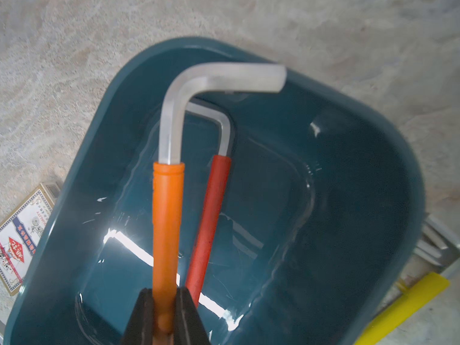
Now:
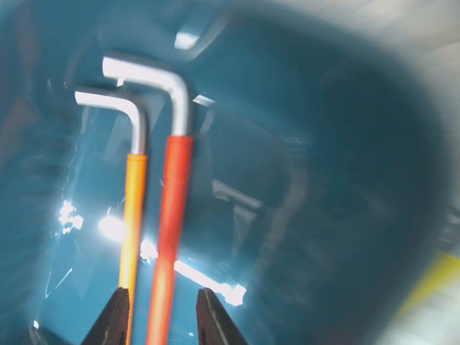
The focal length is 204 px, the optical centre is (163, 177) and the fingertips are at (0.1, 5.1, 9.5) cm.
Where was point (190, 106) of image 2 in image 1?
[231, 136]
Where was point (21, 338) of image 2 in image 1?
[69, 306]
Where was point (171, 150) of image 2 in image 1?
[215, 165]
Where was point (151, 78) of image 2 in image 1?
[209, 115]
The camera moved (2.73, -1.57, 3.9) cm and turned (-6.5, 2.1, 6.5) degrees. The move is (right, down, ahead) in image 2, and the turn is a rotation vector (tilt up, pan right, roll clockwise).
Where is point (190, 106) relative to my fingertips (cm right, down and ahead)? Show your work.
Match in image 1: (231, 136)
Lens distortion: small
With the camera's turn undone = (231, 136) rotated by (6.5, -2.1, -6.5) degrees = (218, 105)
Parallax in x = 218 - 190 = 28 px
Pixels from centre = 218 - 163 = 55 px
Depth = (focal length * move right - pixels from centre * move ahead) / parallax = (204 * 2.73 - 55 * 3.9) / 28 = (556.92 - 214.5) / 28 = 342.42 / 28 = 12.2 cm
Right of the camera: about 1.6 cm
Down from the camera: about -4.0 cm
Offset = (right, down, depth) - fingertips = (1.6, -4.0, 12.2) - (0.1, 5.1, 9.5) = (1.5, -9.1, 2.7) cm
Between the fingers? no
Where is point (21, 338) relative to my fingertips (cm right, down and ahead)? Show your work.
Match in image 1: (69, 306)
Lens distortion: small
With the camera's turn undone = (69, 306) rotated by (6.5, -2.1, -6.5) degrees = (80, 287)
Parallax in x = 80 - 21 = 59 px
Pixels from centre = 80 - 163 = -83 px
Depth = (focal length * move right - pixels from centre * move ahead) / parallax = (204 * 2.73 - (-83) * 3.9) / 59 = (556.92 - (-323.7)) / 59 = 880.62 / 59 = 14.9 cm
Right of the camera: about -10.5 cm
Down from the camera: about 11.0 cm
Offset = (right, down, depth) - fingertips = (-10.5, 11.0, 14.9) - (0.1, 5.1, 9.5) = (-10.6, 5.9, 5.4) cm
Between the fingers? no
